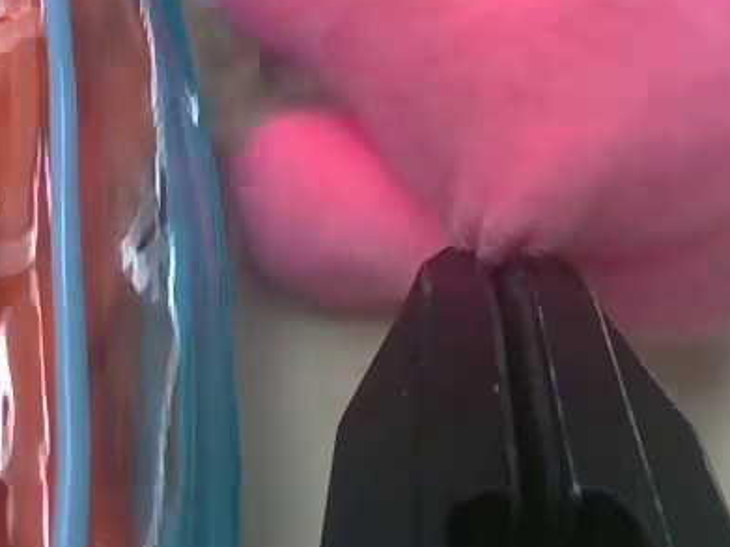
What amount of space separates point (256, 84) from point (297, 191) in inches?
1.71

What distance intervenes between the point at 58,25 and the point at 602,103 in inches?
3.08

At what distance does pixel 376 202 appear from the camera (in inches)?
4.13

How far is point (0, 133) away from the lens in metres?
0.109

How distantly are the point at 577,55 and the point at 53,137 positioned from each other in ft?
0.234

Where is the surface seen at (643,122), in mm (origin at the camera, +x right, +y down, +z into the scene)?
(30, -17, 77)

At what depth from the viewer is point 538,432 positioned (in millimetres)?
63

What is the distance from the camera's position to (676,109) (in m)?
0.077

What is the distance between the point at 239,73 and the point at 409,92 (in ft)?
0.222

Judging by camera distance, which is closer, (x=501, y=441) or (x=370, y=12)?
(x=501, y=441)

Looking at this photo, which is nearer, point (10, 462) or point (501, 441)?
point (501, 441)

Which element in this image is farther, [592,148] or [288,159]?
[288,159]

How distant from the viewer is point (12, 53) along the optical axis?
110mm

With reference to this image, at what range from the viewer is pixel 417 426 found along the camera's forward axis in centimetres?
6.2

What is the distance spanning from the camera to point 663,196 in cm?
8.0

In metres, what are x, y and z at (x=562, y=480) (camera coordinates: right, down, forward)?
(0.016, 0.016, 0.058)

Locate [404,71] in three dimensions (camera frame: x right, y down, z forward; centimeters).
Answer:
(0.5, -2.6, 9.3)

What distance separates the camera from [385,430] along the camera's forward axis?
0.063 m

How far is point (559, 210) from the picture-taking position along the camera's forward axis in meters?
0.079

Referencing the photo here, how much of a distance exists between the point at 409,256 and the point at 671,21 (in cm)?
4.5
